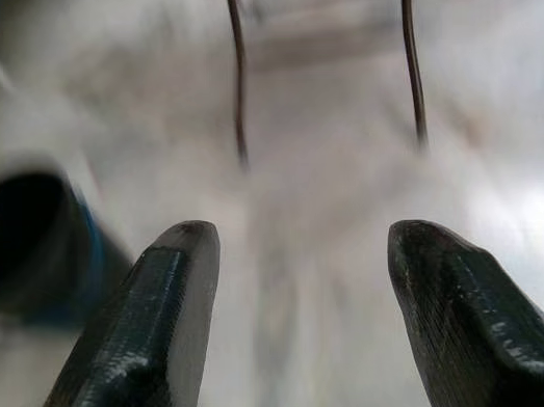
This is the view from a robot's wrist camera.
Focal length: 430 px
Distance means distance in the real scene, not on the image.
Input: Length of the straight line joining the point at (400, 145) and the point at (536, 112)?
Output: 293 millimeters
Input: From where the camera stands, is the point at (318, 256) or the point at (317, 391) closer?
Output: the point at (317, 391)
Input: How far away from the viewer does the point at (536, 112) sit?
Output: 902 millimeters
